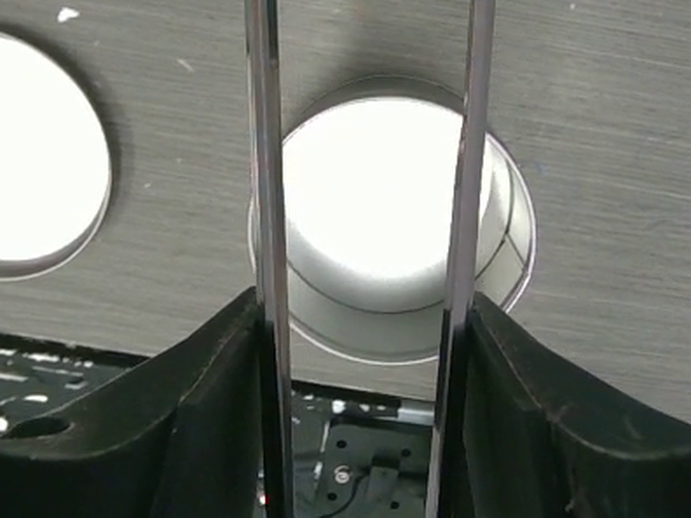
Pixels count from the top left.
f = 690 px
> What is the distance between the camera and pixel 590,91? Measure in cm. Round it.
35 centimeters
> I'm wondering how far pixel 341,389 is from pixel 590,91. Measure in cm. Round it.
23 centimeters
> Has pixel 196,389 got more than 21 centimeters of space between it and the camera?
no
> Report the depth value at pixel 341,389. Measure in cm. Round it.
43 centimeters
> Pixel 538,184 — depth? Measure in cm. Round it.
37 centimeters
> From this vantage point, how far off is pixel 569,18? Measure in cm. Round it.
34 centimeters
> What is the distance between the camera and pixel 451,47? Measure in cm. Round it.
35 centimeters
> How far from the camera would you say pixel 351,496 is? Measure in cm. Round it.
45 centimeters
